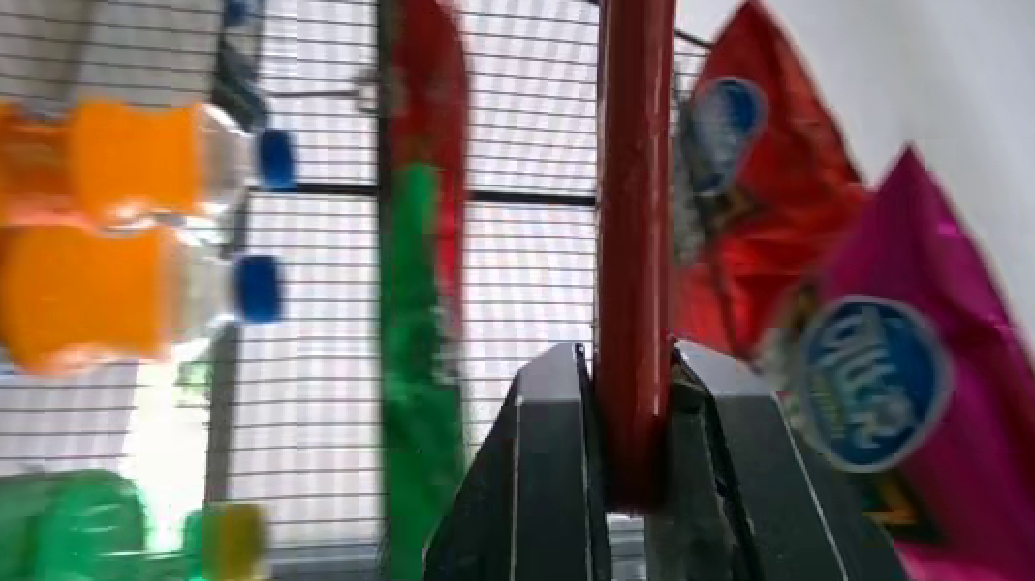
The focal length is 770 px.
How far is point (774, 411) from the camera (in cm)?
7.8
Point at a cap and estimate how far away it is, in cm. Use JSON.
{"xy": [275, 148], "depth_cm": 39.4}
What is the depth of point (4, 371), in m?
0.285
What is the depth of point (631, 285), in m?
0.077
